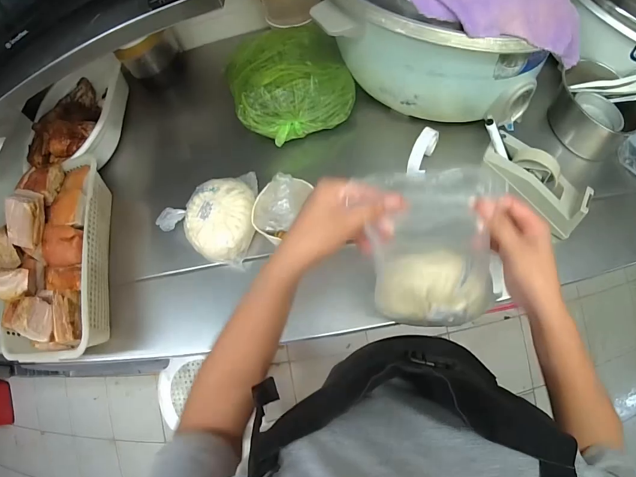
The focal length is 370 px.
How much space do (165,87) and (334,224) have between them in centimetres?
69.0

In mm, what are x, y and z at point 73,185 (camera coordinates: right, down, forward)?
(-480, -105, 600)

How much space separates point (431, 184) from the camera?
33.3cm

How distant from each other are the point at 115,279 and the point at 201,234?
0.228 m

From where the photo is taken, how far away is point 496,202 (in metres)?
0.316

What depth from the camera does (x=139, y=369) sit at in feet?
3.966

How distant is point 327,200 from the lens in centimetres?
35.3

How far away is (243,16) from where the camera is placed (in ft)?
2.505

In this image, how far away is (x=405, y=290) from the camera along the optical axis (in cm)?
40.2

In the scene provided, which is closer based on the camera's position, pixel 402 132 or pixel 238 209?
pixel 238 209

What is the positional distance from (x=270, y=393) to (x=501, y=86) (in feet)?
1.775

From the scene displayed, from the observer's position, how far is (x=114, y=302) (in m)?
0.628

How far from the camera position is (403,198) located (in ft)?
1.135

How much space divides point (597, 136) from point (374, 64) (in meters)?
0.465

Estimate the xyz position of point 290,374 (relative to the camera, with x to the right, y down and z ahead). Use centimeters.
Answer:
(-10.7, 51.0, 131.9)

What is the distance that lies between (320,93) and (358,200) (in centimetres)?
33.4

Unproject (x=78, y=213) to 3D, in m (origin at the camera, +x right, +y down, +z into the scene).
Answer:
(-0.442, -0.048, 0.574)

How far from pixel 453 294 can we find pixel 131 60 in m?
0.799

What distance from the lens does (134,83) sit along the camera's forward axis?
0.789 meters

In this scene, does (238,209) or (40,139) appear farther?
(40,139)
